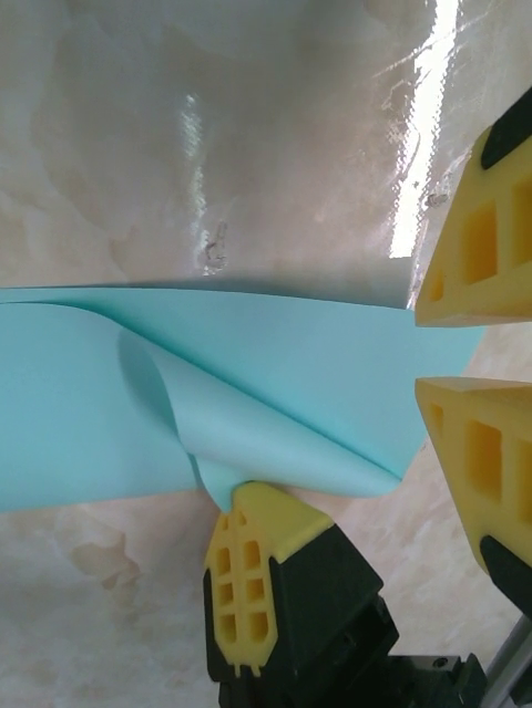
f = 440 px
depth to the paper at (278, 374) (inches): 6
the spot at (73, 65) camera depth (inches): 4
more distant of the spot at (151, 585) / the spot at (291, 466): spot at (151, 585)
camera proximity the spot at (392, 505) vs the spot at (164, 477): spot at (164, 477)
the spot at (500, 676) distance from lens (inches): 15
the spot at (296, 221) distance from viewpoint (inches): 5
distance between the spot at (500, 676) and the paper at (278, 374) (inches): 17
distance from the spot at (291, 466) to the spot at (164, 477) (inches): 2
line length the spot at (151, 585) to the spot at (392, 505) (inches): 5
